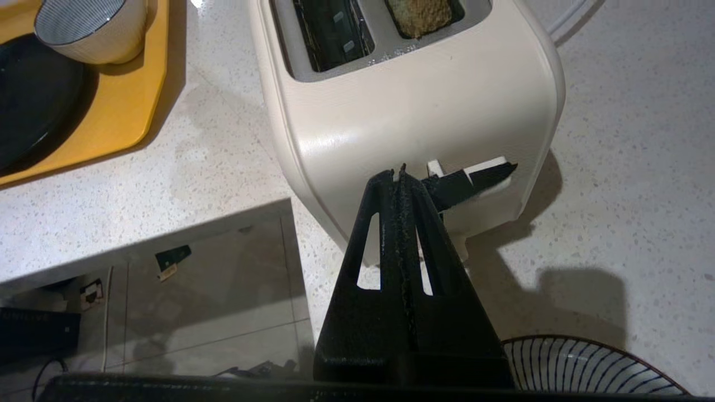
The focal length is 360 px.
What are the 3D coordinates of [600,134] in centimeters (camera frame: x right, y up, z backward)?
(20.3, 5.6, -30.0)

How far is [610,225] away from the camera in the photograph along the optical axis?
0.888 ft

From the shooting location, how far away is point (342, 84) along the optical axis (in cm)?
15.6

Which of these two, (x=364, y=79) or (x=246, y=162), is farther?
(x=246, y=162)

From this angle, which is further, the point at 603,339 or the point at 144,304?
the point at 144,304

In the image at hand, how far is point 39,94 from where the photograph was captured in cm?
42.0

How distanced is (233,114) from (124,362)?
1.284 meters

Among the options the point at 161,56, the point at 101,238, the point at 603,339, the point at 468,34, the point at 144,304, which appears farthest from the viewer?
the point at 144,304

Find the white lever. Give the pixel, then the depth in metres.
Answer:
(487,164), 0.149 metres

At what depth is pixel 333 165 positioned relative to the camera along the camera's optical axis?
15.1 cm

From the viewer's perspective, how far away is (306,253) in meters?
0.300

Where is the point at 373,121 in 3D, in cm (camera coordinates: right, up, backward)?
(0.7, 3.3, -14.8)

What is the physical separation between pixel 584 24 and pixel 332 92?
320 millimetres

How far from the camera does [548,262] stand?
0.882ft

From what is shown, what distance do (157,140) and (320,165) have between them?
1.055 feet

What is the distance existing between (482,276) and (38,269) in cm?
39.7

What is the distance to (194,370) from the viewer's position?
47.25 inches

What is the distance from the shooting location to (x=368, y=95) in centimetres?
15.1
